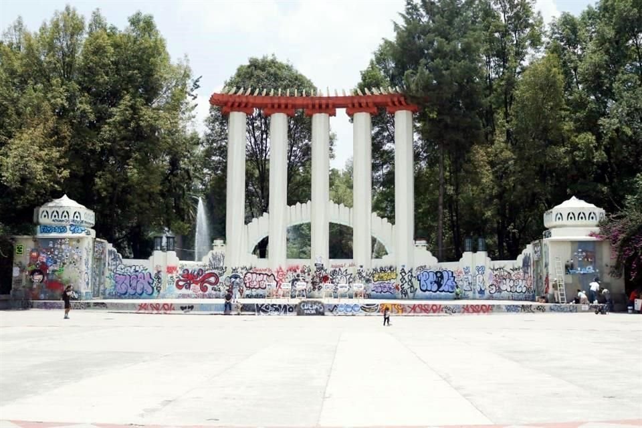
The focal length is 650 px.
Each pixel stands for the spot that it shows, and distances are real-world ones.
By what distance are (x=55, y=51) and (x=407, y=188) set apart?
87.8 ft

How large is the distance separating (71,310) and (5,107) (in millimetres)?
14103

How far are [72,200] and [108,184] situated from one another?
9.47 feet

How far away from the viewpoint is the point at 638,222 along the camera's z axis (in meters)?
34.4

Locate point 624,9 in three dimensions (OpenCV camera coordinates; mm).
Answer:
(19974, -13470, 42562)

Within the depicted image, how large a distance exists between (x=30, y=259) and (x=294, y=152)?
29.6 metres

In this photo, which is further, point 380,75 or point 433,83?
point 380,75

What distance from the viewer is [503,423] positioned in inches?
336

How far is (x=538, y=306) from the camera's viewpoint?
115ft

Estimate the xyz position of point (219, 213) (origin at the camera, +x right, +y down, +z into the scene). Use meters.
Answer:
(-9.75, -0.03, 62.34)

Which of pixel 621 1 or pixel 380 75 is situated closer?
pixel 621 1

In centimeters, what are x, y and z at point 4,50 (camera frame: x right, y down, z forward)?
(-2174, -1123, 4447)

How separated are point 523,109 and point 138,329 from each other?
107 feet

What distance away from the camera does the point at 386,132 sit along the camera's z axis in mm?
57750

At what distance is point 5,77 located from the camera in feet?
137

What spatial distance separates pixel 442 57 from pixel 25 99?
28434mm

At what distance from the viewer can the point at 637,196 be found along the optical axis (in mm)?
36688

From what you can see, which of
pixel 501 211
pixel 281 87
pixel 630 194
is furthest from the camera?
pixel 281 87

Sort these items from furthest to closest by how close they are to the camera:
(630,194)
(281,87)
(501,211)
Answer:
(281,87) → (501,211) → (630,194)

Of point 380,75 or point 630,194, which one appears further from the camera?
point 380,75

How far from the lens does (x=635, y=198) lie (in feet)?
121

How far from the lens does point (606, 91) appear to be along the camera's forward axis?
44.3 metres

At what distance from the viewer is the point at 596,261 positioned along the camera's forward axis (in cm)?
3694
